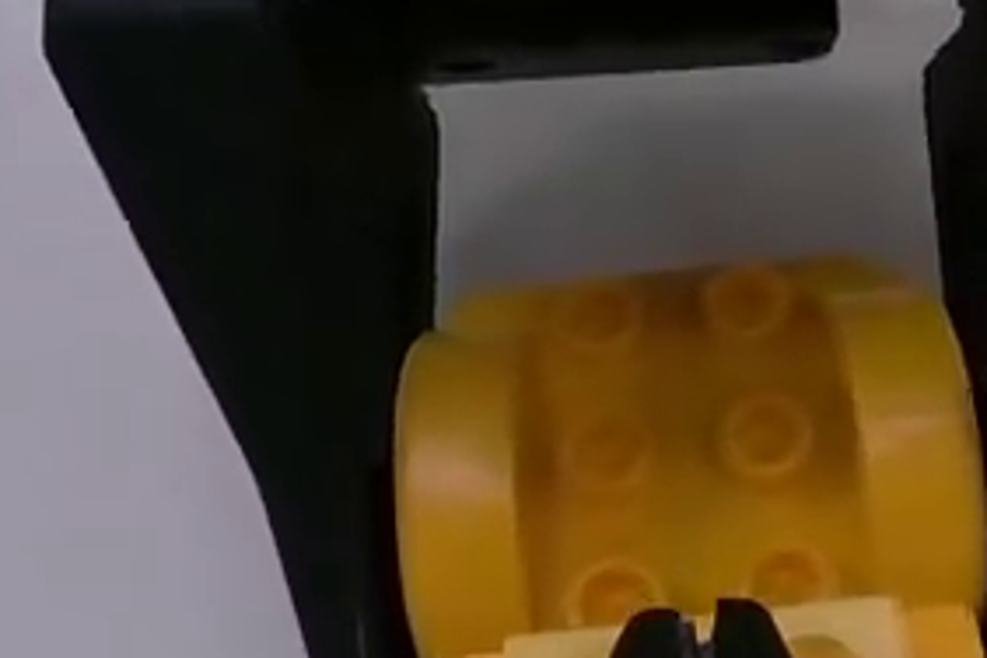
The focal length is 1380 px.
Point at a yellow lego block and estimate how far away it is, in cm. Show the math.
Location: (684, 442)
Edge pixels: (398, 489), (972, 422)
Span in the image = √((972 − 398)² + (489 − 422)²) = 578 px
Actual span ≈ 5.4 cm
Depth = focal length × actual span ÷ span in the image = 1380 × 5.4 ÷ 578 = 12.9 cm
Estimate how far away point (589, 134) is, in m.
0.20
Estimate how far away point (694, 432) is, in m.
0.14
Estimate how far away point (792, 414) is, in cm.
13.4
